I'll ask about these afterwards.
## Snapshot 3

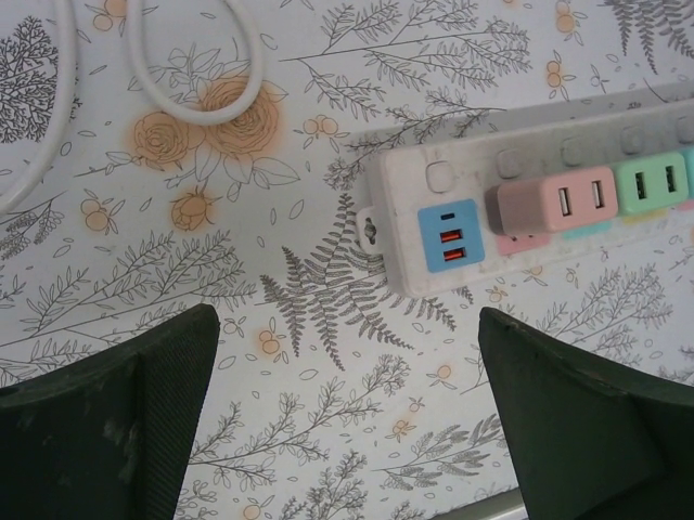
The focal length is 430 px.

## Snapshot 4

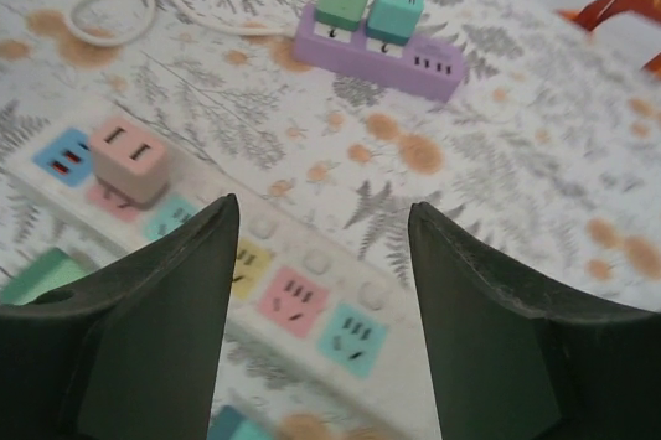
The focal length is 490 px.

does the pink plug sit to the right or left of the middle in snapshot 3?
Right.
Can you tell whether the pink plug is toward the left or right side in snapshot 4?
Left.
